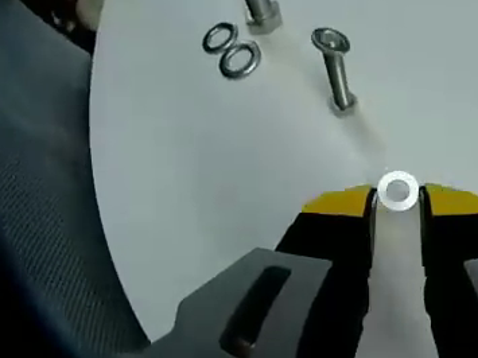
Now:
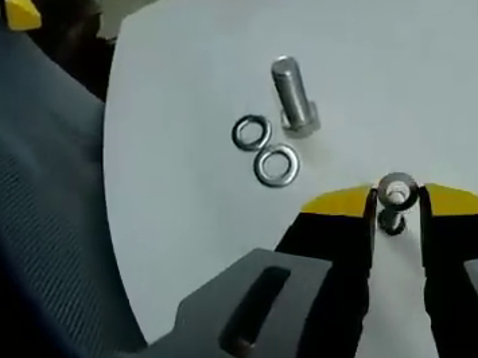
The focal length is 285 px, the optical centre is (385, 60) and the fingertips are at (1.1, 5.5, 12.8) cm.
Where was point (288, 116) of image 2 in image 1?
[252, 12]
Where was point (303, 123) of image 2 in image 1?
[265, 15]
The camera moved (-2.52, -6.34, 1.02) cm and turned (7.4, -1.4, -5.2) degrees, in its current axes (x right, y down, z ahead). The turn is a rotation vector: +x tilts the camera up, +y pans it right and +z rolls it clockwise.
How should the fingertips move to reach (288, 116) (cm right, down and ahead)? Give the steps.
Match in image 1: (252, 12)
Lens distortion: too large to triangulate
Estimated depth: about 20.6 cm
Right of the camera: about -7.4 cm
Down from the camera: about 4.3 cm
Offset = (right, down, depth) - fingertips = (-7.4, 4.3, 20.6) - (1.1, 5.5, 12.8) = (-8.5, -1.2, 7.8) cm
Between the fingers? no
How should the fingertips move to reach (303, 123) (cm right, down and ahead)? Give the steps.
Match in image 1: (265, 15)
Lens distortion: too large to triangulate
Estimated depth: about 21.0 cm
Right of the camera: about -6.3 cm
Down from the camera: about 4.9 cm
Offset = (right, down, depth) - fingertips = (-6.3, 4.9, 21.0) - (1.1, 5.5, 12.8) = (-7.4, -0.6, 8.2) cm
Between the fingers? no
